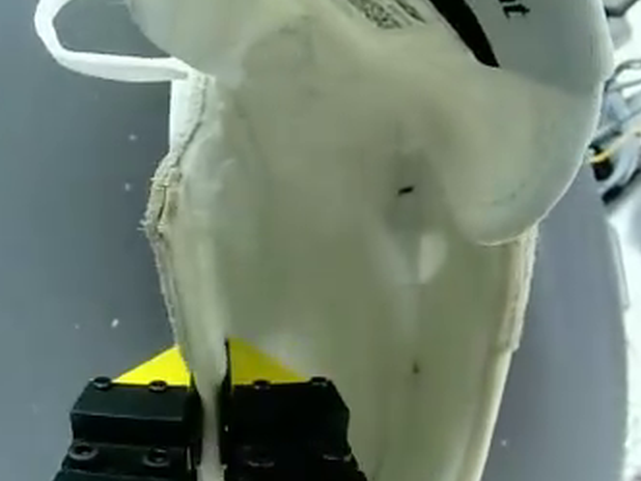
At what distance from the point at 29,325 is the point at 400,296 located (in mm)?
165

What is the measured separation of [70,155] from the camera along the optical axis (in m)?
0.16

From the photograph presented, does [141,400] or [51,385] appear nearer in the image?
[141,400]

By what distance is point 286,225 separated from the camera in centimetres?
15.7

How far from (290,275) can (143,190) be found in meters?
0.07

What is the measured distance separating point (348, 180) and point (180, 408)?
0.11m

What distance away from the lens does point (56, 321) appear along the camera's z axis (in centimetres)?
15.2

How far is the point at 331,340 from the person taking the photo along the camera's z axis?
0.536ft

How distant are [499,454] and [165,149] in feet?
0.76

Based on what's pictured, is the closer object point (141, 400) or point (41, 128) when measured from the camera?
point (141, 400)

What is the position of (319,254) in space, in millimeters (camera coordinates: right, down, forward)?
(0, 5, 163)

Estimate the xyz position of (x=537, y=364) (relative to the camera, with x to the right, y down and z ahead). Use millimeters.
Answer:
(121, 68, 192)

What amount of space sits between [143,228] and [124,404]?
0.10m

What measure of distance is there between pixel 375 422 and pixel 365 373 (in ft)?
0.08

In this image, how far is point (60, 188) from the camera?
15.5 cm

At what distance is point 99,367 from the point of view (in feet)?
0.51

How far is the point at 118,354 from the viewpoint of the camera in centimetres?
15.6

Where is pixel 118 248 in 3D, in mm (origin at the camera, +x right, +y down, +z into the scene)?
(-85, 5, 159)

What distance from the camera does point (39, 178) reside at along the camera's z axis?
0.15 m

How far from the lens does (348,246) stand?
0.17 meters

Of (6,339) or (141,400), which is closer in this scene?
(141,400)
